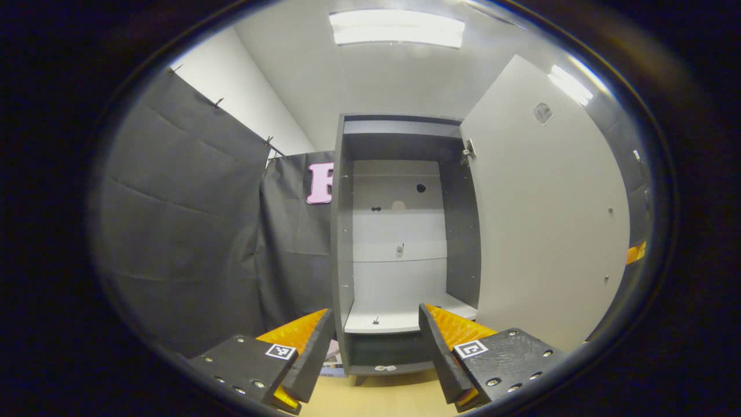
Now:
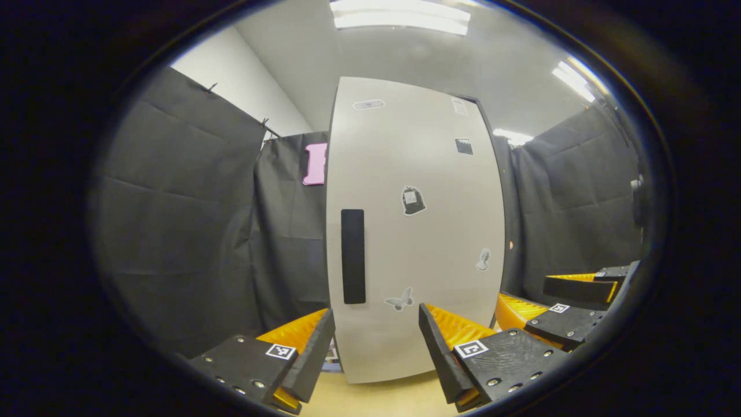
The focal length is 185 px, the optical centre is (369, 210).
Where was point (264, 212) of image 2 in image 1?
[270, 228]
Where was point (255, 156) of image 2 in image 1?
[260, 173]
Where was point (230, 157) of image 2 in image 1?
[238, 174]
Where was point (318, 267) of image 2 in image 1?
[322, 281]
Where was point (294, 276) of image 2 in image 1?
[299, 289]
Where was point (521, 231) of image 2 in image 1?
hidden
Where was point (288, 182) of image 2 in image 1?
[292, 200]
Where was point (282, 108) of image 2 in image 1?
[286, 127]
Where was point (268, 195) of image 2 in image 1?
[273, 212]
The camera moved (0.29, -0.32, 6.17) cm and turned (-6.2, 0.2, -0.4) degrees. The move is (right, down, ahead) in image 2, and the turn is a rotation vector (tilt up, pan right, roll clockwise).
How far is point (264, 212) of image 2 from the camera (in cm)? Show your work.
Same point in image 1: (270, 228)
Lens distortion: too large to triangulate
Depth ≈ 101.0 cm
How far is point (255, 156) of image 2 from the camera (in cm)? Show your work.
Same point in image 1: (260, 173)
Lens distortion: too large to triangulate
Depth ≈ 109.4 cm
